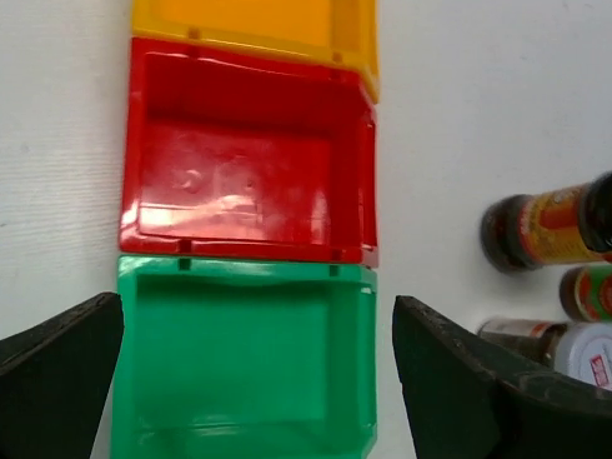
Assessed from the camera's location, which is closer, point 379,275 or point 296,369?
point 296,369

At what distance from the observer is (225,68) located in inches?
11.43

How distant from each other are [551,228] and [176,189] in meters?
0.273

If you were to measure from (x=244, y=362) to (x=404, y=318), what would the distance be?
8.97 inches

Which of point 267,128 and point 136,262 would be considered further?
point 267,128

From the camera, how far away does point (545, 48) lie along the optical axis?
49.0 centimetres

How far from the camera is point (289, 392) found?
0.349 m

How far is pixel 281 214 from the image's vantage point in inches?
14.25

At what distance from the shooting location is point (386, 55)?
1.381ft

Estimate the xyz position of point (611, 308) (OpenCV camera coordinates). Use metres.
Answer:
(0.251, 0.065, 0.415)

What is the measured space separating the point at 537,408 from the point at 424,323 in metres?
0.051

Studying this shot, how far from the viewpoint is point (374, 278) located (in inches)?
12.71

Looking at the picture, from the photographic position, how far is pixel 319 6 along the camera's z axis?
401 millimetres

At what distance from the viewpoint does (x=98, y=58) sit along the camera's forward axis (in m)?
0.333

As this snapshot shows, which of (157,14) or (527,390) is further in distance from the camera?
(157,14)

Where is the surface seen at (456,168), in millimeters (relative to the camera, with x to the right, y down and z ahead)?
(129, -52, 434)

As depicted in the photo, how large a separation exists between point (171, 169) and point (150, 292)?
3.39 inches

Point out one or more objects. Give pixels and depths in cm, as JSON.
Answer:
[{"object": "green bin", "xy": [151, 445], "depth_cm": 28.1}]
